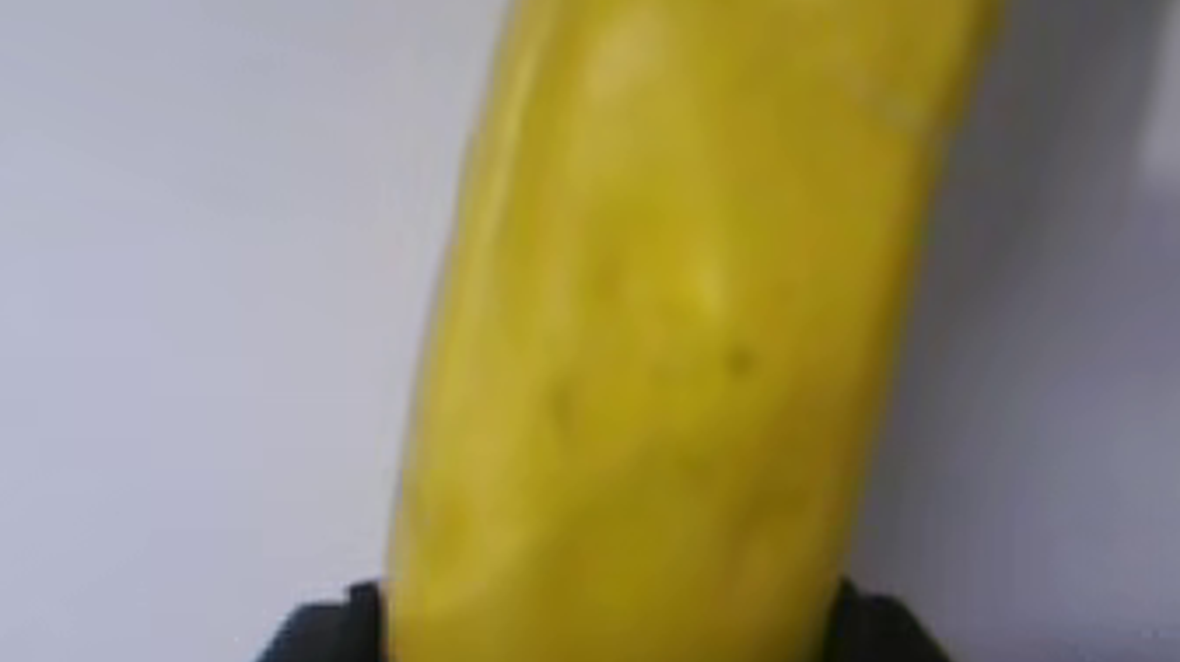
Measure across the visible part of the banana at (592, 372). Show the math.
Actual size ≈ 2.9 cm
Edge pixels: (427, 336), (868, 434)
Apparent size = √((868 - 427)² + (434 - 336)²) = 452 px
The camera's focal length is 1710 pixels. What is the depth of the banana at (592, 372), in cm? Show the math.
Depth = focal length · actual size / apparent size = 1710 · 2.9 / 452 = 11.0 cm
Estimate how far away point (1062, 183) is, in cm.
15.1
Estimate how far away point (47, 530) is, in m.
0.153
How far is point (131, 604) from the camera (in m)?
0.153
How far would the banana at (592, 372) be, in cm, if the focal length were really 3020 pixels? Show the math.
Depth = focal length · actual size / apparent size = 3020 · 2.9 / 452 = 19.4 cm
